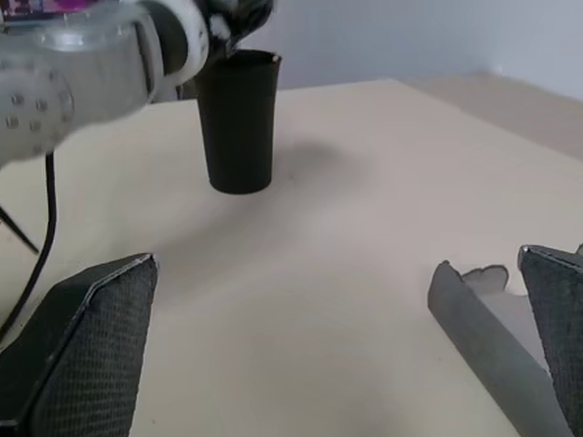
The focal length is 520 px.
please estimate depth for the point at x=258, y=179
about 47.5 cm
So how far away from us is the point at x=358, y=358 in this picture?
about 29.3 cm
What's nearer the camera in this picture, the point at x=145, y=0 or the point at x=251, y=18?
the point at x=145, y=0
The point at x=71, y=28 and the point at x=271, y=223: which one is nearer to the camera?
the point at x=71, y=28
How far away from the viewer does the point at x=28, y=60 sit?
about 25.0 cm
If I drew a straight line from the point at x=145, y=0 to the point at x=358, y=358, how long would it be?
about 24.7 cm
